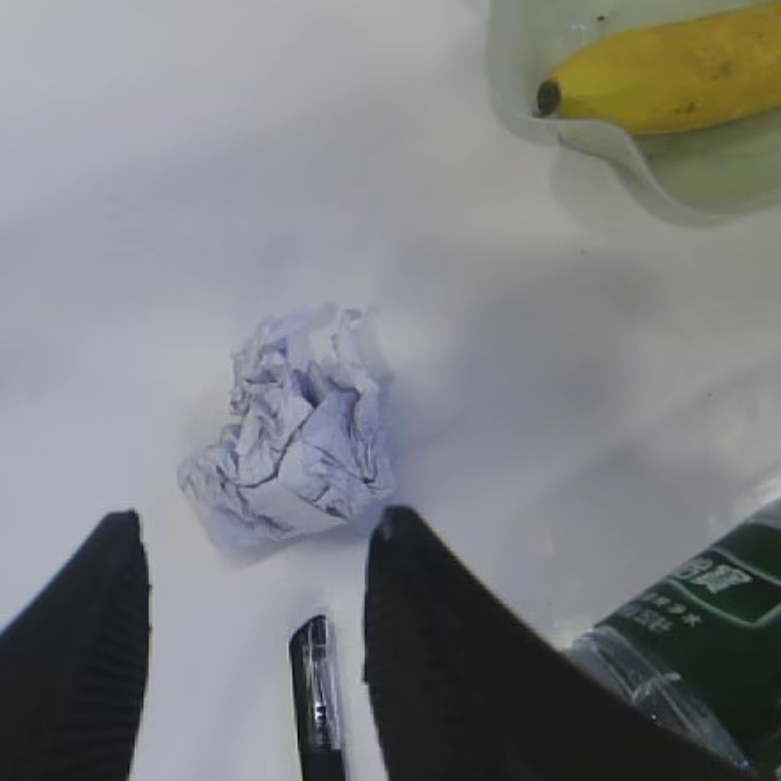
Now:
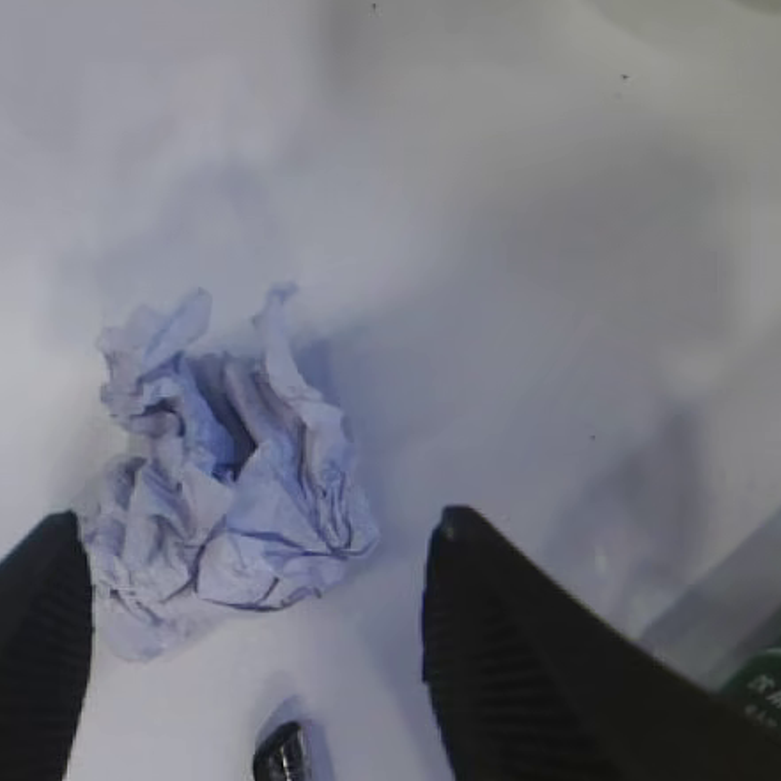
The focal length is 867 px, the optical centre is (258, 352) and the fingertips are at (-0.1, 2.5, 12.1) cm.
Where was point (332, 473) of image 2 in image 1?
[369, 430]
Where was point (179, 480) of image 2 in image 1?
[276, 407]
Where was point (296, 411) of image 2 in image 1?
[353, 382]
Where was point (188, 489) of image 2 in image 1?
[283, 406]
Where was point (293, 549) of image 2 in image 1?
[339, 464]
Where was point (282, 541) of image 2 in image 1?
[333, 457]
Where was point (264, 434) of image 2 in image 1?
[330, 392]
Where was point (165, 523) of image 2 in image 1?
[264, 430]
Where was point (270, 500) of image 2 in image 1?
[329, 428]
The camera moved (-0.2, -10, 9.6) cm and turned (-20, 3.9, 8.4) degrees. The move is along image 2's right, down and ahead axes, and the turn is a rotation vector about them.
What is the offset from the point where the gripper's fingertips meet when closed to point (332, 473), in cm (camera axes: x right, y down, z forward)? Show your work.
In image 1: (369, 430)
Lens distortion: small
Without the rotation = (369, 430) rotated by (20, -3.9, -8.4) degrees = (299, 110)
Disparity in y = 110 - 473 = -363 px
Pixels from centre = 110 - 352 = -242 px
Depth = (focal length * move down - pixels from centre * move ahead) / disparity = (867 * (-10) - (-242) * 9.6) / (-363) = (-8670 - (-2323.2)) / (-363) = -6346.8 / (-363) = 17.5 cm
Right of the camera = (x - centre x) * depth / focal length = (332 - 258) * 17.5 / 867 = 1.5 cm
Down from the camera = (y - centre y) * depth / focal length = (473 - 352) * 17.5 / 867 = 2.4 cm
Offset = (right, down, depth) - fingertips = (1.5, 2.4, 17.5) - (-0.1, 2.5, 12.1) = (1.6, -0.1, 5.4) cm
Between the fingers? no
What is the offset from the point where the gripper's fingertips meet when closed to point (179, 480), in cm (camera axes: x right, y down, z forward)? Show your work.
In image 1: (276, 407)
Lens distortion: small
Without the rotation = (276, 407) rotated by (20, -3.9, -8.4) degrees = (201, 99)
Disparity in y = 99 - 480 = -381 px
Pixels from centre = 99 - 352 = -253 px
Depth = (focal length * move down - pixels from centre * move ahead) / disparity = (867 * (-10) - (-253) * 9.6) / (-381) = (-8670 - (-2428.8)) / (-381) = -6241.2 / (-381) = 16.4 cm
Right of the camera = (x - centre x) * depth / focal length = (179 - 258) * 16.4 / 867 = -1.5 cm
Down from the camera = (y - centre y) * depth / focal length = (480 - 352) * 16.4 / 867 = 2.4 cm
Offset = (right, down, depth) - fingertips = (-1.5, 2.4, 16.4) - (-0.1, 2.5, 12.1) = (-1.4, -0.1, 4.3) cm
Between the fingers? no
